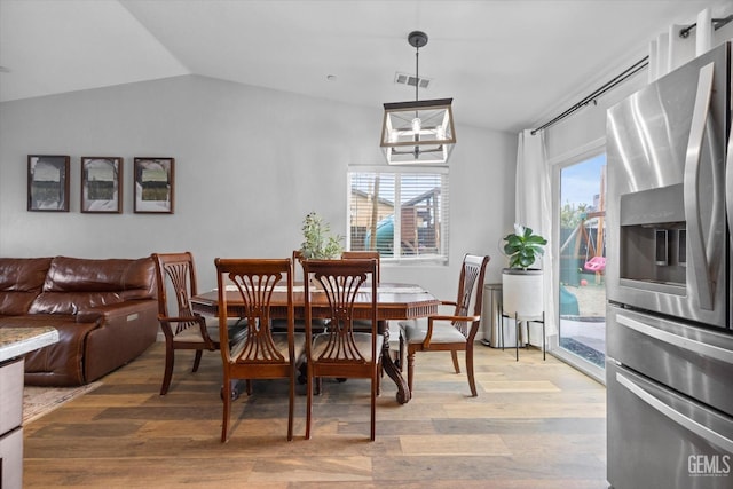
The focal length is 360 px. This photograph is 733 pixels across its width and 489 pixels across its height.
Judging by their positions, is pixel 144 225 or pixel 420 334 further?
pixel 144 225

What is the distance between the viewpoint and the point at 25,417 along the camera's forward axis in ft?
7.77

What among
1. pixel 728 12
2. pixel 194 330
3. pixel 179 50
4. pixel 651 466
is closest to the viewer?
pixel 651 466

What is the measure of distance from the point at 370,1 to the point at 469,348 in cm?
255

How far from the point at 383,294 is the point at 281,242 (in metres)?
2.00

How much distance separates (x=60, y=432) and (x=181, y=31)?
328cm

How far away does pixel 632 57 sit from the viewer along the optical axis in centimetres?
249

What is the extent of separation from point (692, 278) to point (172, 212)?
14.9ft

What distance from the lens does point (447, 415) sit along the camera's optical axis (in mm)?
2428

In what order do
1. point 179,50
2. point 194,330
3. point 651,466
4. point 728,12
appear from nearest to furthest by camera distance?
point 651,466 < point 728,12 < point 194,330 < point 179,50

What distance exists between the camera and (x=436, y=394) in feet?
9.07

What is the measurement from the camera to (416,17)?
8.32ft

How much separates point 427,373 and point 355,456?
4.56 ft

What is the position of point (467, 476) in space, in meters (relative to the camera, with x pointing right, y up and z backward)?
(0.51, -1.16, -1.79)

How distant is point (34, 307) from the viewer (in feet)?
11.5

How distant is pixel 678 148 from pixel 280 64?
11.2 ft

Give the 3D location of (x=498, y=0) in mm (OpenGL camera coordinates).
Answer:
(825, 1521, -2242)

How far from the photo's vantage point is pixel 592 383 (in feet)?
9.97

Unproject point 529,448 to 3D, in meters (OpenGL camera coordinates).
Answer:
(0.93, -1.16, -2.05)

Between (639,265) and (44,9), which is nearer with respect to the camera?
(639,265)

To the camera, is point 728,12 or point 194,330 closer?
point 728,12

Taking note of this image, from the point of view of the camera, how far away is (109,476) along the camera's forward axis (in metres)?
1.80

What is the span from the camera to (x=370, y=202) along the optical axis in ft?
14.4
